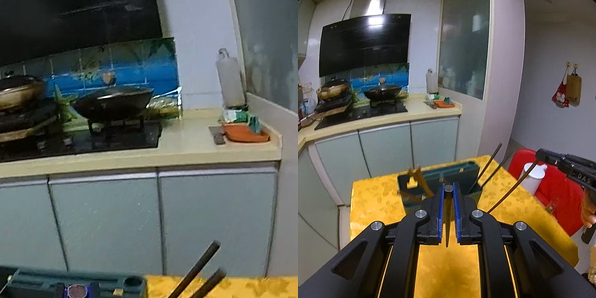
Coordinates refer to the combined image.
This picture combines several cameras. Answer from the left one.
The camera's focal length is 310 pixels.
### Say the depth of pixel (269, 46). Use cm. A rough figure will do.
Roughly 96 cm.

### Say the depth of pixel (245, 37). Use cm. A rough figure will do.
Roughly 125 cm.

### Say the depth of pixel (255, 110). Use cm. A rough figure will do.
Roughly 122 cm.

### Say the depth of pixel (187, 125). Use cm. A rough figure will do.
Roughly 132 cm.

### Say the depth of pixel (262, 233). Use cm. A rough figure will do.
Roughly 99 cm.

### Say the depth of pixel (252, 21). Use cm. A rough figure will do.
Roughly 110 cm.

